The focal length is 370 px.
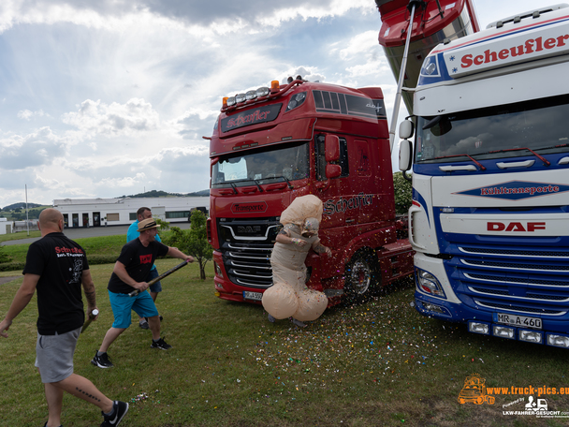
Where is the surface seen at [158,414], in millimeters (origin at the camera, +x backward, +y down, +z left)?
(-3565, 1911, 1198)

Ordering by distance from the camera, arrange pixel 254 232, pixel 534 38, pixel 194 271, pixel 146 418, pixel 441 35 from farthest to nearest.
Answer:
pixel 194 271
pixel 441 35
pixel 254 232
pixel 534 38
pixel 146 418

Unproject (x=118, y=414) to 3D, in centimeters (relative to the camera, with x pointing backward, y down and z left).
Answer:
(-333, 178, 148)

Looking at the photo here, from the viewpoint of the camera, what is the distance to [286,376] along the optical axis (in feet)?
13.8

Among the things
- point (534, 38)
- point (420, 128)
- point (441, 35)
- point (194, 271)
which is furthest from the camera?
point (194, 271)

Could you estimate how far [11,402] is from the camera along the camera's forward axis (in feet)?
12.9

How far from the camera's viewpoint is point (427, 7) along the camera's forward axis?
25.4ft

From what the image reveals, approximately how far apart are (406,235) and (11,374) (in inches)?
275

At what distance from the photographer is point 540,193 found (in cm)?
399

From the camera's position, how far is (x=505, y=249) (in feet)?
13.8

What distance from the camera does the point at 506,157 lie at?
14.0 feet

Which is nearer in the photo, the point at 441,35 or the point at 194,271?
the point at 441,35

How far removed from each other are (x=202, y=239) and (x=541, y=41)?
8891 millimetres

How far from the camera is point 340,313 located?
629 centimetres

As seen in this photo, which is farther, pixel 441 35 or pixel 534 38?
pixel 441 35

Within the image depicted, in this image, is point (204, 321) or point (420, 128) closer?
point (420, 128)

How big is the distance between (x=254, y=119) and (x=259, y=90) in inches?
20.6

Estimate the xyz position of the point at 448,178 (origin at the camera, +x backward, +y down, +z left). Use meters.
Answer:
(-4.60, -0.43, -2.02)

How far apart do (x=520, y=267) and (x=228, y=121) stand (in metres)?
5.18

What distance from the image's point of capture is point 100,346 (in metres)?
5.25

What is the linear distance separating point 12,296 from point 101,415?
27.1 feet

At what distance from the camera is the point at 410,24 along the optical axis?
764cm

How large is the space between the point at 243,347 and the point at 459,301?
9.35ft
